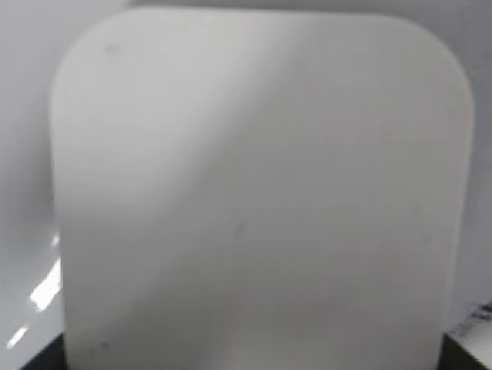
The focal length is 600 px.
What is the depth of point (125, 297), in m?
0.097
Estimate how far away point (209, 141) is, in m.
0.089
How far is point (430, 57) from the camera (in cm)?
8.5
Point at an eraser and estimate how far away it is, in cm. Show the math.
Position in the image: (261, 210)
Edge pixels: (63, 282), (450, 282)
Size in pixels = 450 - 63 = 387 px
True size ≈ 6.1 cm
Depth = focal length * true size / size in pixels = 600 * 6.1 / 387 = 9.5 cm
